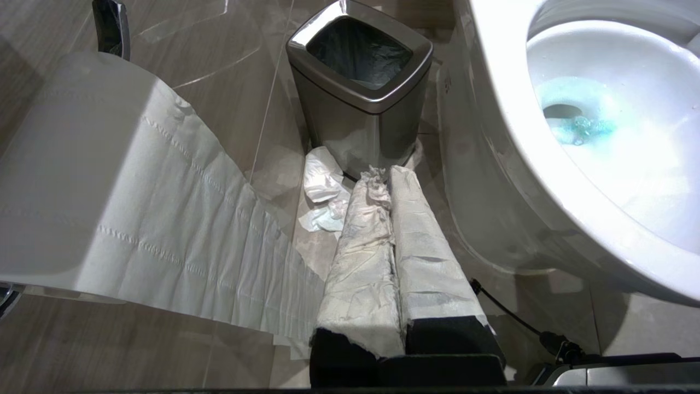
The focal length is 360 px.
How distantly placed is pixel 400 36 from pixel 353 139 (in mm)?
189

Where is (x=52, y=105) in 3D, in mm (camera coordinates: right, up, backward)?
(-117, 37, -141)

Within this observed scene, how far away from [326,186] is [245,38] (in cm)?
36.8

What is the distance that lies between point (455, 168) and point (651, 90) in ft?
1.05

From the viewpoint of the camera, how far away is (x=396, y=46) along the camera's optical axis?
0.61 m

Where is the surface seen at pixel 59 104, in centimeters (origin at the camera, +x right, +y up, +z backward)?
(-11.5, 3.7, -14.1)

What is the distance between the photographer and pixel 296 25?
28.20 inches

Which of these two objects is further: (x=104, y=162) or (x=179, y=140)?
(x=179, y=140)

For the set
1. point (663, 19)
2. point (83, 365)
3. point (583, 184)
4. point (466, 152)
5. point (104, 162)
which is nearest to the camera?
point (104, 162)

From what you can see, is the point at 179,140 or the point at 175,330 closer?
the point at 179,140

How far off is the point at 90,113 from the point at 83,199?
0.117ft

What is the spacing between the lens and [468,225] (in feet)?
2.37

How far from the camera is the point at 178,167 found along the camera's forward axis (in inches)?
6.85

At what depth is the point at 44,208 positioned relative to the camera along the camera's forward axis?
12.5 centimetres

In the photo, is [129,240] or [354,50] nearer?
[129,240]

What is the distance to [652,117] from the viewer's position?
1.703ft

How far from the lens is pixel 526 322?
0.68m

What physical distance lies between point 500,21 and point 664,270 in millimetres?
310

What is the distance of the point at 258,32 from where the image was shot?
20.35 inches

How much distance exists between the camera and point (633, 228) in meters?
0.32

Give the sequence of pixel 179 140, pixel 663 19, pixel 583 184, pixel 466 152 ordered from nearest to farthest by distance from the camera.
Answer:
1. pixel 179 140
2. pixel 583 184
3. pixel 663 19
4. pixel 466 152

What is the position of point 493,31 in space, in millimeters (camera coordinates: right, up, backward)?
(165, 197, -424)

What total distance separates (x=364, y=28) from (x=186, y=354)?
56.2 cm
